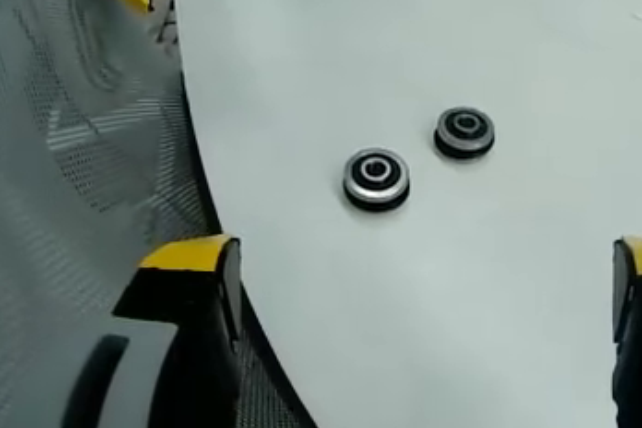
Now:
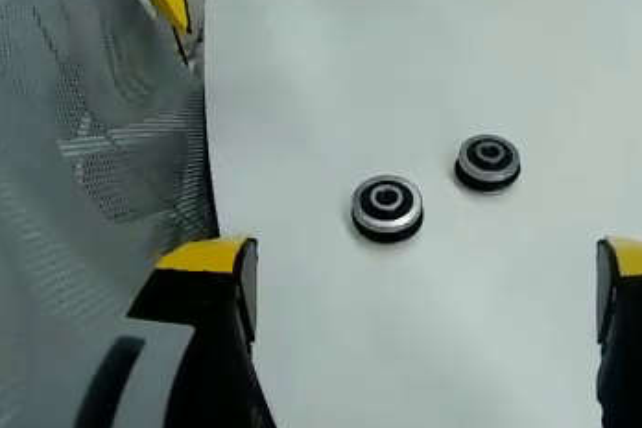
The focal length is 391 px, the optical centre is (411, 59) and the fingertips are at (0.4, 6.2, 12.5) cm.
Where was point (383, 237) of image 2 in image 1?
[374, 207]
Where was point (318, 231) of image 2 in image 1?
[311, 203]
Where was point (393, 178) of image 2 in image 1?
[381, 150]
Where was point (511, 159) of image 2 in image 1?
[487, 129]
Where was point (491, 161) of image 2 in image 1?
[468, 131]
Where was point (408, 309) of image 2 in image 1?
[404, 273]
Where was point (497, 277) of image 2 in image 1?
[482, 240]
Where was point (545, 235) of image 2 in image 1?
[522, 201]
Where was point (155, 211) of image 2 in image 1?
[142, 198]
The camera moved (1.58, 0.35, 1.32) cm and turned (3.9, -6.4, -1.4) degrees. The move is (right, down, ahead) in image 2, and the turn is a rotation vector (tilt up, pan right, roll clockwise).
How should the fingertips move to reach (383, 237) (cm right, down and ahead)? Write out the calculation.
In image 1: (374, 207)
Lens distortion: large, but it has little effect on this depth
Without the rotation = (374, 207) rotated by (-3.9, 6.4, 1.4) degrees = (413, 237)
Shift in x = 413 - 383 = 30 px
Pixels from centre = 413 - 411 = 2 px
Depth = (focal length × move right - pixels from centre × move ahead) / shift = (391 × 1.58 - 2 × 1.32) / 30 = (617.78 - 2.64) / 30 = 615.14 / 30 = 20.5 cm
Right of the camera ≈ -1.6 cm
Down from the camera ≈ 10.1 cm
Offset = (right, down, depth) - fingertips = (-1.6, 10.1, 20.5) - (0.4, 6.2, 12.5) = (-2.0, 3.9, 8.0) cm
Is that point where the fingertips would close? no
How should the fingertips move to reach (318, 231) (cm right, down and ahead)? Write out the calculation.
In image 1: (311, 203)
Lens distortion: large, but it has little effect on this depth
Without the rotation = (311, 203) rotated by (-3.9, 6.4, 1.4) degrees = (351, 228)
Shift in x = 351 - 318 = 33 px
Pixels from centre = 351 - 411 = -60 px
Depth = (focal length × move right - pixels from centre × move ahead) / shift = (391 × 1.58 - (-60) × 1.32) / 33 = (617.78 - (-79.2)) / 33 = 696.98 / 33 = 21.1 cm
Right of the camera ≈ -5.5 cm
Down from the camera ≈ 10.2 cm
Offset = (right, down, depth) - fingertips = (-5.5, 10.2, 21.1) - (0.4, 6.2, 12.5) = (-5.9, 4.0, 8.6) cm
Is that point where the fingertips would close? no
